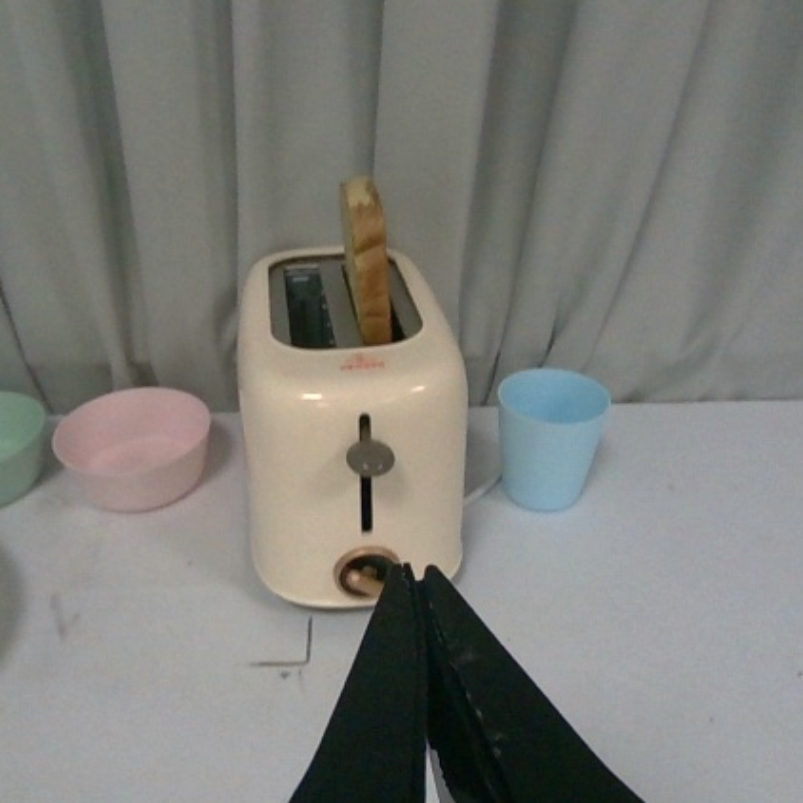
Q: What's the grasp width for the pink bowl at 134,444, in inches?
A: Maybe 4.6 in.
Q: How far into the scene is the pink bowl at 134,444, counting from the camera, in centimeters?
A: I'd say 62.1 cm.
